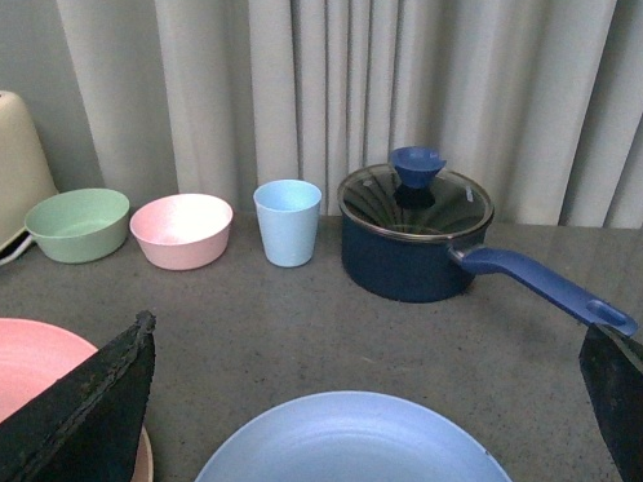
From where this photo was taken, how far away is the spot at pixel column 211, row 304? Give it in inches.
20.8 in.
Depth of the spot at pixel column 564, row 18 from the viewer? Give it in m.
0.546 m.
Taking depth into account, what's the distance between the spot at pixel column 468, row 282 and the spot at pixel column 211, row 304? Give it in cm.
26.8 cm.
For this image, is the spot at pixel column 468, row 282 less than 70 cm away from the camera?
Yes.
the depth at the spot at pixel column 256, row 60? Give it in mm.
578 mm.
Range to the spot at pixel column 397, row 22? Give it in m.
0.548 m.
